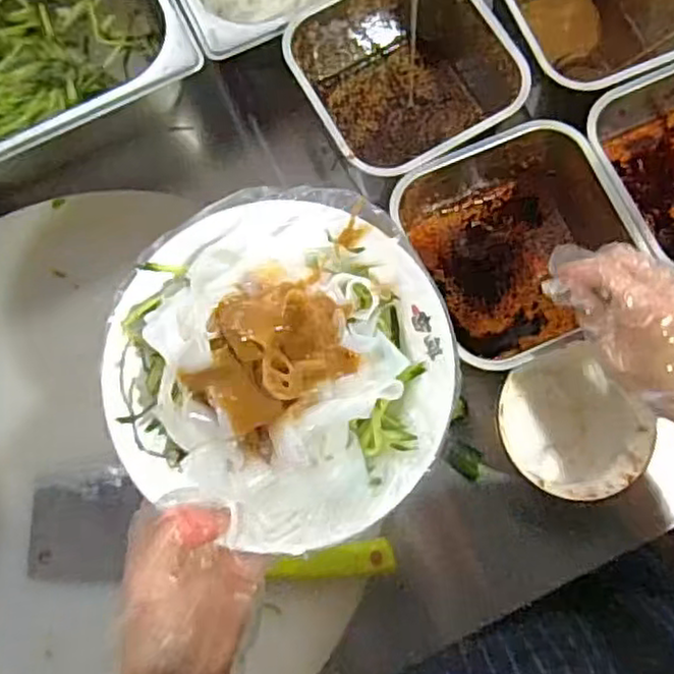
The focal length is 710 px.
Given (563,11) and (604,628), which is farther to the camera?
(563,11)

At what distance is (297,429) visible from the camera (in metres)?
0.355

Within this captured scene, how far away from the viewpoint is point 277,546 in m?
0.388

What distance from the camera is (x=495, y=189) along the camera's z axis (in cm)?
58.9

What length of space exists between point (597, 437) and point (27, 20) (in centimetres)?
63.6

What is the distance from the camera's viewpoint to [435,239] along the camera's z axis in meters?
0.588

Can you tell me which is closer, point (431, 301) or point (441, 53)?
point (431, 301)

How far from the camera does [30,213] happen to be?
0.650 metres

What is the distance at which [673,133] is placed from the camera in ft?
1.930

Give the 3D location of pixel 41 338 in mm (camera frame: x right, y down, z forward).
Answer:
(-253, -2, 627)

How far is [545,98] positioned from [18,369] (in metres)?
0.512

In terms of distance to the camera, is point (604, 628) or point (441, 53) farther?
point (441, 53)

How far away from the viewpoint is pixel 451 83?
2.035ft

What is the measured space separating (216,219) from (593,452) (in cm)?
33.9

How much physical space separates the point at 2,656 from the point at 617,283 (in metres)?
0.542

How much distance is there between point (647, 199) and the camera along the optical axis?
1.931ft

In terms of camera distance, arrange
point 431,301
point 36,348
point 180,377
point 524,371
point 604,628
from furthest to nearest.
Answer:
point 36,348
point 524,371
point 604,628
point 431,301
point 180,377

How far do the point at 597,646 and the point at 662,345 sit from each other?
210mm

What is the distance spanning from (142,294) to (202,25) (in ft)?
0.896

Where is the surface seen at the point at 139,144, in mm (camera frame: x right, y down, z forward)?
(-183, -182, 654)

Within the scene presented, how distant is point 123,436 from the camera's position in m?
0.398

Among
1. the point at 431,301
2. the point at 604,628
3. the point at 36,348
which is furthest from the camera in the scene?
the point at 36,348

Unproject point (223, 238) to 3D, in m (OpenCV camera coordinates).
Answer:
(-0.066, -0.059, 0.413)
